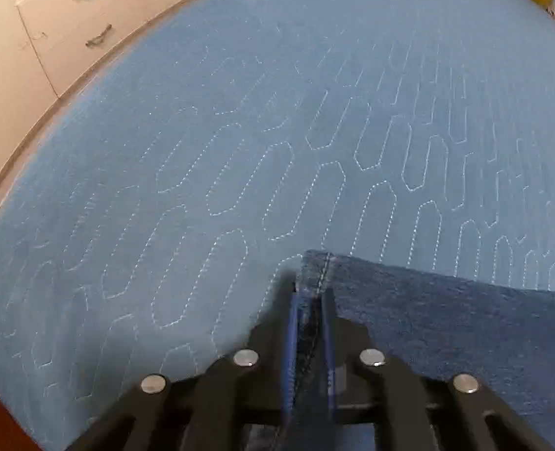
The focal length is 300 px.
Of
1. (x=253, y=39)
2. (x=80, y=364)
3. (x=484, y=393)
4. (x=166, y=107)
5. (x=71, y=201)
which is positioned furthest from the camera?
(x=253, y=39)

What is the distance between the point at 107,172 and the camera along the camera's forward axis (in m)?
0.177

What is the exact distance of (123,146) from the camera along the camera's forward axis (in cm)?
18.6

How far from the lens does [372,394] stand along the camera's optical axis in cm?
6.2

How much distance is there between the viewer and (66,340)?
135mm

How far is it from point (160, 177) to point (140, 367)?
11.2 cm

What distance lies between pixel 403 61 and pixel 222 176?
22.2 cm

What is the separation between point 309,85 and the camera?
22.4 centimetres

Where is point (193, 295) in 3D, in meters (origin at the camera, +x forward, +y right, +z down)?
(0.154, -0.045, 0.037)

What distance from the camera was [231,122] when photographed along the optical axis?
0.201 m

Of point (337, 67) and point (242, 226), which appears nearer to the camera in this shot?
point (242, 226)

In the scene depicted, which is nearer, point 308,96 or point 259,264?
point 259,264

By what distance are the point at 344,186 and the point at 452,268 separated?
90mm

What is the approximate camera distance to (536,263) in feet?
0.589

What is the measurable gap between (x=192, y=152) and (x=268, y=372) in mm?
154

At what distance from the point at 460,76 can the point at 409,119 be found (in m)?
0.131

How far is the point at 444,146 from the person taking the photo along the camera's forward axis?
0.214 m

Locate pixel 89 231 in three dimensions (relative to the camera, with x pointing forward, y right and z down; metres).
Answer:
(0.161, -0.116, 0.004)

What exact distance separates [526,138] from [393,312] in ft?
0.914

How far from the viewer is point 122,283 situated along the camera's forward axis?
152mm

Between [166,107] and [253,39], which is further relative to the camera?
[253,39]

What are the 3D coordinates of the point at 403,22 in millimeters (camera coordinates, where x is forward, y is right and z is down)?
(298, 152, -261)

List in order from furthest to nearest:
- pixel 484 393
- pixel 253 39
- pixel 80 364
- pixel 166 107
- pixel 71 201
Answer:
pixel 253 39 > pixel 166 107 > pixel 71 201 > pixel 80 364 > pixel 484 393
